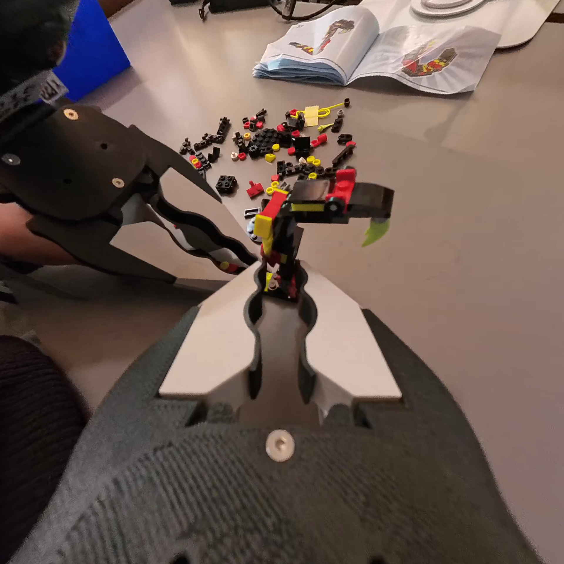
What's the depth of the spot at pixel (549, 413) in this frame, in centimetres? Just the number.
13.0
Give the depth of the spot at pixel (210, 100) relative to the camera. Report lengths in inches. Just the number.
12.8
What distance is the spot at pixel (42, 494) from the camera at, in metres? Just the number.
0.133
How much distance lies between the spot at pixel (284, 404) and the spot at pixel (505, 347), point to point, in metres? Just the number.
0.143
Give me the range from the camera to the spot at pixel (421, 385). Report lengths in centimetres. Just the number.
6.6
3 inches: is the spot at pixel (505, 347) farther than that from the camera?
Yep.
